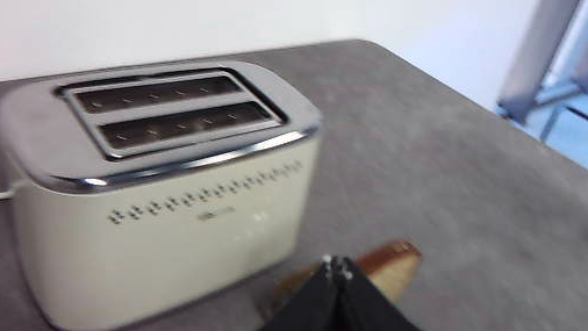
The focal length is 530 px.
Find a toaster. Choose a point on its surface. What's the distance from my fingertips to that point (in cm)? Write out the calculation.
Where the fingertips would meet: at (337, 275), depth ~ 13.3 cm
Toaster: at (159, 177), depth ~ 37.7 cm
Ahead = object depth - fingertip depth = 37.7 - 13.3 = 24.4 cm
Right of the fingertips ~ -12.7 cm
Down from the fingertips ~ -2.1 cm
Straight-line distance = sqrt(ahead**2 + right**2 + down**2) = sqrt(24.4**2 + (-12.7)**2 + (-2.1)**2) = 27.6 cm
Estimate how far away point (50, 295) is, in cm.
42.1
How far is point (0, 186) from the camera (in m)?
0.58
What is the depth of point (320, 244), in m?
0.61
